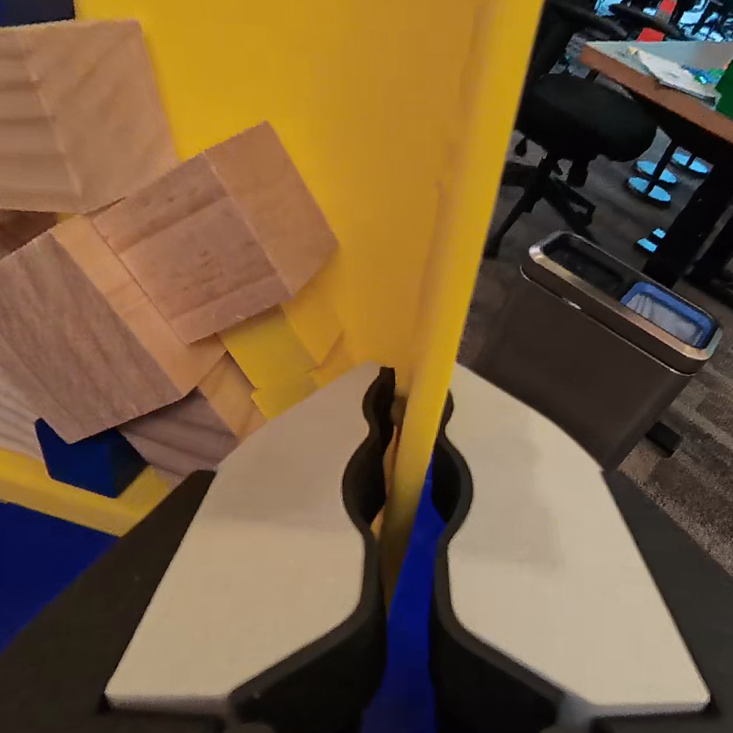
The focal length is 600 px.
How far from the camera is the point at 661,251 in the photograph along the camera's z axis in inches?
52.48

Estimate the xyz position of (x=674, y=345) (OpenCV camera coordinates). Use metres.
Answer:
(0.597, -0.038, 1.128)

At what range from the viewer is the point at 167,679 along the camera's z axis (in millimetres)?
64

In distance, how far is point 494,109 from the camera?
79 mm

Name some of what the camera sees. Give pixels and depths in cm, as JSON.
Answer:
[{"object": "metal bin", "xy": [605, 344], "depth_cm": 121.2}]

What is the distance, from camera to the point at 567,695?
0.060 m

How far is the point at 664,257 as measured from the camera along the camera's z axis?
1.335 metres

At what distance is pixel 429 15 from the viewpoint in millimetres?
133

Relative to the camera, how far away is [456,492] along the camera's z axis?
0.313 ft

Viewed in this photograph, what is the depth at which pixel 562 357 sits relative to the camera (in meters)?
1.289
